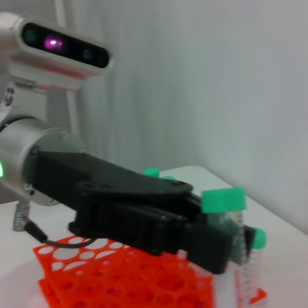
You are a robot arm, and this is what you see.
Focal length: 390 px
[request] Between the rack near <115, 276> and pixel <159, 133>, how far is it?
[reply] Straight line: 20.8 inches.
[request] Estimate depth: the rack near <115, 276>.
[reply] It's about 16.1 inches away.
[request] Please tell me the depth of pixel <155, 112> as seen from the camera.
[reply] Depth: 35.5 inches.
[request] From pixel <155, 112>, how far is pixel <181, 44>?
[reply] Approximately 7.7 inches.
[request] Is pixel <272, 116> farther from the camera than pixel <124, 120>, or is it the other way around?
[reply] That would be pixel <124, 120>.
[request] Tell me the distance from the viewpoint to pixel <292, 171>.
[reply] 21.6 inches.
